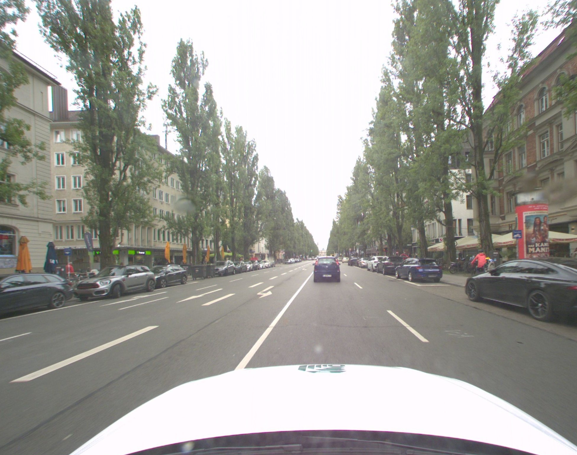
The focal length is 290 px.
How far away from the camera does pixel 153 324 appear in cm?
725

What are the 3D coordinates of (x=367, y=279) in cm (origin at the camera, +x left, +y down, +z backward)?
(-542, 348, -1867)

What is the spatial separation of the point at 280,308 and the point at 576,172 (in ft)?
69.7

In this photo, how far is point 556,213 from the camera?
1957 centimetres

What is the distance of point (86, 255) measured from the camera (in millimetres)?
35922

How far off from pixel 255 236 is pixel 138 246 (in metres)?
23.3

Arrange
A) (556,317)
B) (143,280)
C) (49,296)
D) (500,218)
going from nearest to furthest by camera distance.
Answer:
1. (556,317)
2. (49,296)
3. (143,280)
4. (500,218)

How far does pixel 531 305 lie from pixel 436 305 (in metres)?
2.47

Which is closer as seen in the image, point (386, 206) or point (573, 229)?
point (573, 229)

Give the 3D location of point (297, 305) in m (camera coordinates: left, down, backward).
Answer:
(-0.32, 2.44, -8.84)

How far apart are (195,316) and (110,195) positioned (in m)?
18.8

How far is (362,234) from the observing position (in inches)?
2098

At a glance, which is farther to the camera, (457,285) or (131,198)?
(131,198)

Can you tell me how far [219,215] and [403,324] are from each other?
36918 mm

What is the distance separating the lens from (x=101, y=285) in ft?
45.8

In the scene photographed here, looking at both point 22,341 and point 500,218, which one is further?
point 500,218

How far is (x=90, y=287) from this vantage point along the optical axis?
14.0 meters

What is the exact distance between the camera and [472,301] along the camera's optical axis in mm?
8718

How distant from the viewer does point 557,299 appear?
5.39 m

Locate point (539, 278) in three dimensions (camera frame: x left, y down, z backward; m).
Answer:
(-5.98, 1.17, -6.15)

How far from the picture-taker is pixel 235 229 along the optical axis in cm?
5200

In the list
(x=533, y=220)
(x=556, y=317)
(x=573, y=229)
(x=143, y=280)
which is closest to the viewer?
(x=556, y=317)

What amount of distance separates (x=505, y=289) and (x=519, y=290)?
1.96 feet
